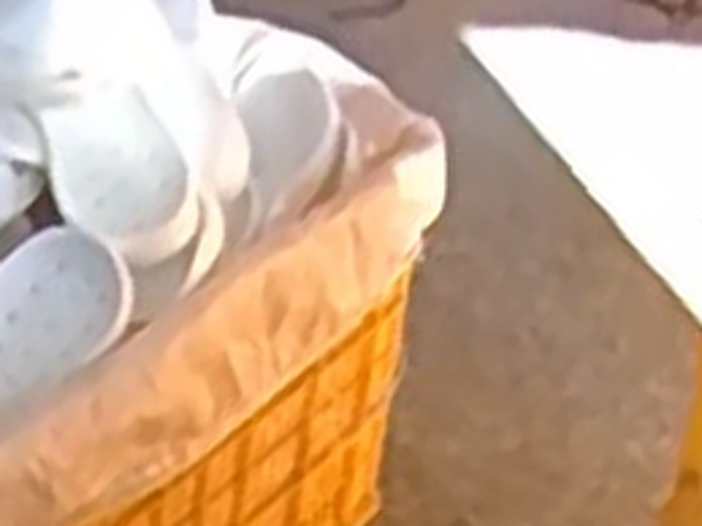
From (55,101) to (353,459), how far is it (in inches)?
20.23

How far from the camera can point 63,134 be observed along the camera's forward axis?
1528 millimetres

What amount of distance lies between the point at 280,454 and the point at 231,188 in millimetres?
273

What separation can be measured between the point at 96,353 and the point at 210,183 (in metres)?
0.183

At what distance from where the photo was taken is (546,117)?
8.895 ft

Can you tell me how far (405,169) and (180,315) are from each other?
0.325 m

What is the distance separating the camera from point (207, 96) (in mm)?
1635

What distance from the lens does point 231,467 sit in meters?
1.690

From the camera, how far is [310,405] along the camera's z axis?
1752 mm

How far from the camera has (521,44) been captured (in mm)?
2831

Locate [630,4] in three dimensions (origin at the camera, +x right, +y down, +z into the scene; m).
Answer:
(0.386, -0.357, 2.918)

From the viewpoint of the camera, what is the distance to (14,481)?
1375mm

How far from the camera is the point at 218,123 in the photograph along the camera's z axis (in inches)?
63.77

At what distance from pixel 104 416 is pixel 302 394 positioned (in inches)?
13.29

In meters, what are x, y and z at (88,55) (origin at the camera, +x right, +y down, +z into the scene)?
(-0.191, -0.150, 1.523)

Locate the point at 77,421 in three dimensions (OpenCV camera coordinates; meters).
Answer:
(-0.186, 0.108, 1.415)

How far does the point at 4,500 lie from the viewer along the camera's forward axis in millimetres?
1371
